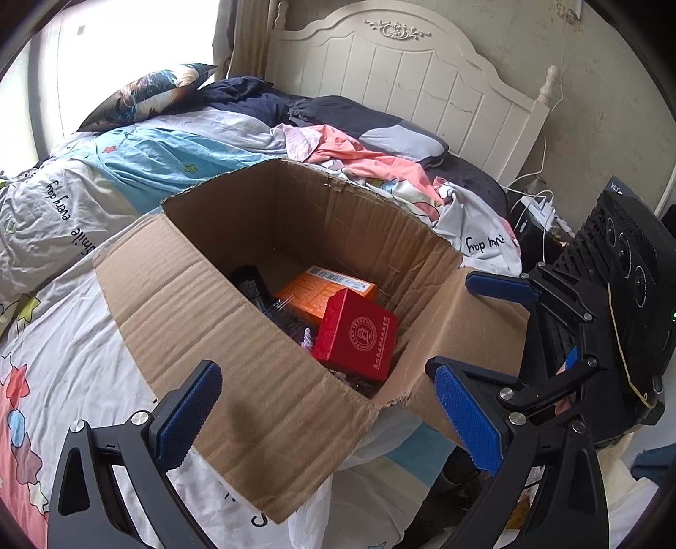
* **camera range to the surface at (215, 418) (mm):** 107
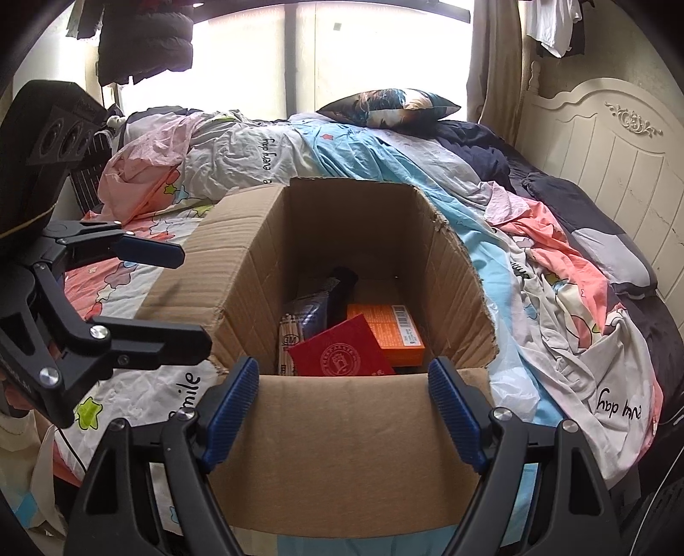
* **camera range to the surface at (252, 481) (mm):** 89
